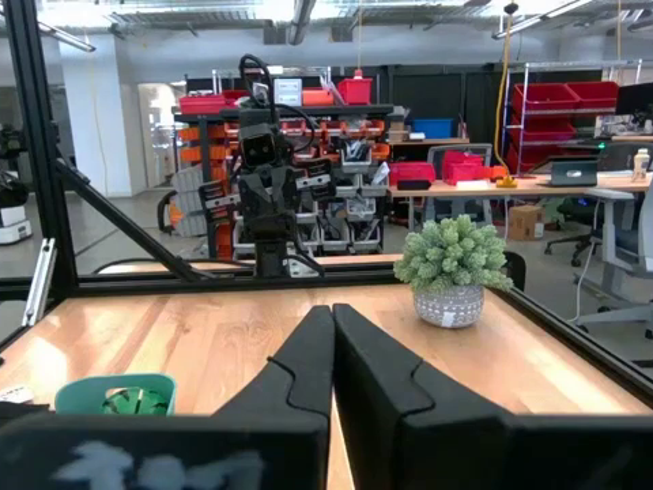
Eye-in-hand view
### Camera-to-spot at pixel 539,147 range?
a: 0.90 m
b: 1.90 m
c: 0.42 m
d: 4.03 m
d

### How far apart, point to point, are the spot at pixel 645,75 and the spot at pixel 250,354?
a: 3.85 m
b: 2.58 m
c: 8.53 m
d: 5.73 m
d

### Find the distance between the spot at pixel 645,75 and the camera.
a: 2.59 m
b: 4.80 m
b

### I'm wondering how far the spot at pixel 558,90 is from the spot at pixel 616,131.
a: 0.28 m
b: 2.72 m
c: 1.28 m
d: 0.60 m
d

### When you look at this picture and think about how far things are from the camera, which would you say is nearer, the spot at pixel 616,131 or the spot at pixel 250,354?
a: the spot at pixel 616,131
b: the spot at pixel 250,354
b

